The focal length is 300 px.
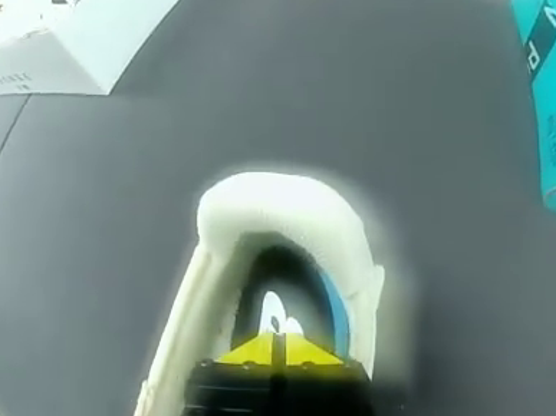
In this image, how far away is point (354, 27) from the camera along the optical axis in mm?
233

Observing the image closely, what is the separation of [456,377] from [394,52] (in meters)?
0.25

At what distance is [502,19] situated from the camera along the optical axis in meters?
0.22

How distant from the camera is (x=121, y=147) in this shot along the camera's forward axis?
23.0 centimetres

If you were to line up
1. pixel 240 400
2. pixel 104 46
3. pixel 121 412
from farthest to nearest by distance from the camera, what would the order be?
pixel 104 46 > pixel 121 412 > pixel 240 400

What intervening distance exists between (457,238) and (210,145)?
0.597ft

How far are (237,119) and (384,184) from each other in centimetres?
11.4

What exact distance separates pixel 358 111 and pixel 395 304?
135 mm

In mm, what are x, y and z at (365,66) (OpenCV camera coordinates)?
(69, -114, 217)

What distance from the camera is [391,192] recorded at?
7.28 inches

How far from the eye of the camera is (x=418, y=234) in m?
0.17

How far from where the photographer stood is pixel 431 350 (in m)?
0.15

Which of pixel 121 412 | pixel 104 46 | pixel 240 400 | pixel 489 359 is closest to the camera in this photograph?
pixel 240 400

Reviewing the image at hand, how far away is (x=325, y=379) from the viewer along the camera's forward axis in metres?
0.08

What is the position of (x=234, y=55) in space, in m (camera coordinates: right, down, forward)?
(-0.038, -0.134, 0.240)

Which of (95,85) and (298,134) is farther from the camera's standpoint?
(95,85)

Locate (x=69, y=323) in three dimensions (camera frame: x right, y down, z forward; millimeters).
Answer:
(-170, 91, 191)

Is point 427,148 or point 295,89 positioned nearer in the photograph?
point 427,148

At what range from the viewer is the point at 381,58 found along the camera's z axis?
0.717ft

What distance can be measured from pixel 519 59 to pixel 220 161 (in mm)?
304

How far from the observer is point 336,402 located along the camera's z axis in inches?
2.66

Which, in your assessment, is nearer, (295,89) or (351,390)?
(351,390)

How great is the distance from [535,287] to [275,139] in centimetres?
21.6
